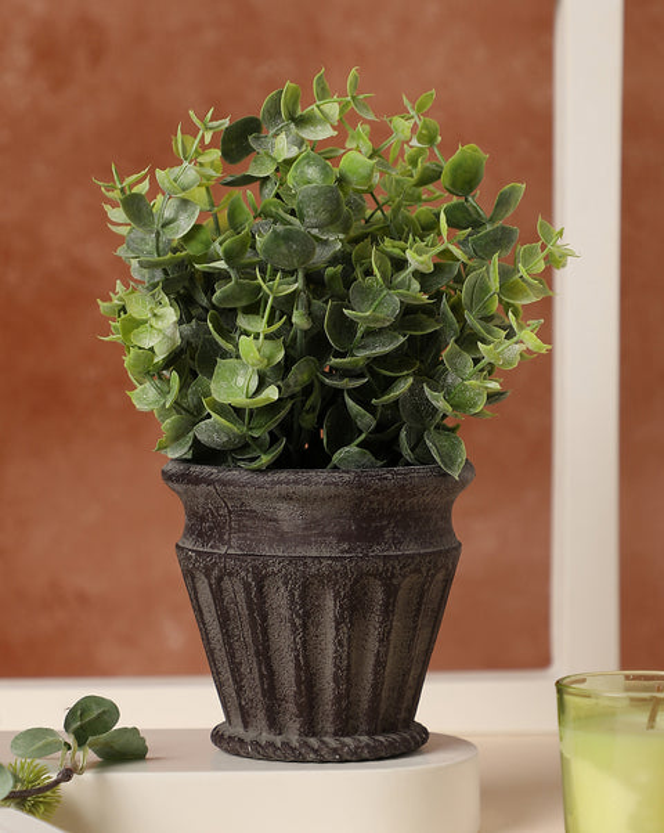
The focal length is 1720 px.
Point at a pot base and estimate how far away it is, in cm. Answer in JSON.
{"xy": [320, 746], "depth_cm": 57.9}
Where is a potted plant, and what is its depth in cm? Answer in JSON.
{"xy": [321, 397], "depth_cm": 58.8}
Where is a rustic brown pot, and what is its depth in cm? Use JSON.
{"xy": [318, 602], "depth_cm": 56.7}
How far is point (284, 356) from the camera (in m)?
0.57
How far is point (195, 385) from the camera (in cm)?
58.4
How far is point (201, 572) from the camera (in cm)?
58.3
